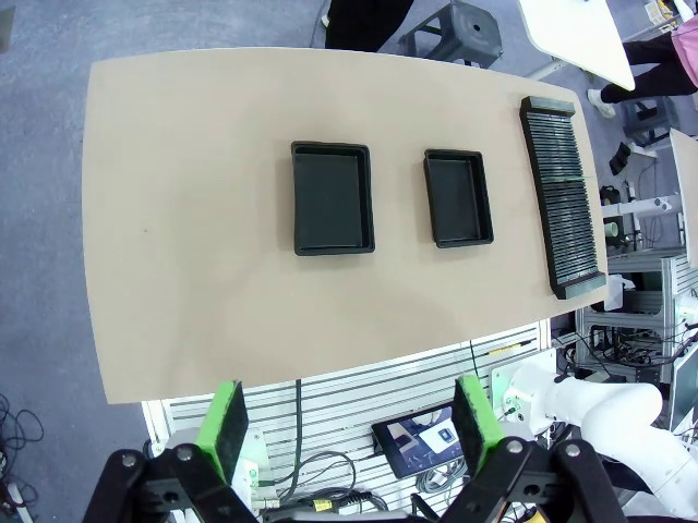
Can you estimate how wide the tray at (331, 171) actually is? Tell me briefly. 129 millimetres, roughly.
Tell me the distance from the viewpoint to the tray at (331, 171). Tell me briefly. Depth: 671 millimetres.
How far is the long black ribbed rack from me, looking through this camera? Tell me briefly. Approximately 842 millimetres.
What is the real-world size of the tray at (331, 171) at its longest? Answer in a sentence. I make the tray at (331, 171) about 190 millimetres.
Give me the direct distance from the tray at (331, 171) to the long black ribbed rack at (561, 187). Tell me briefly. ~572 millimetres
